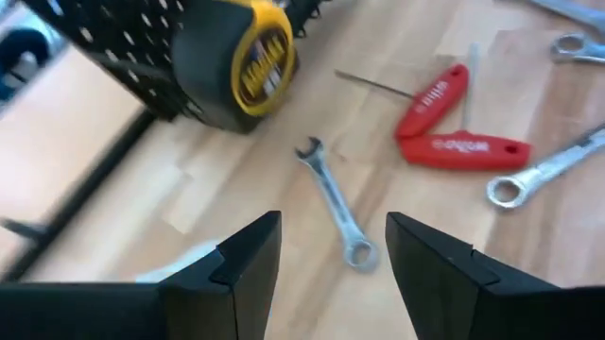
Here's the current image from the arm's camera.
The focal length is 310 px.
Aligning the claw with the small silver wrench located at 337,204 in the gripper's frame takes 1.3 centimeters to the right and 4.7 centimeters down.
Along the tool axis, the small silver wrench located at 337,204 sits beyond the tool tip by 11.6 centimeters.
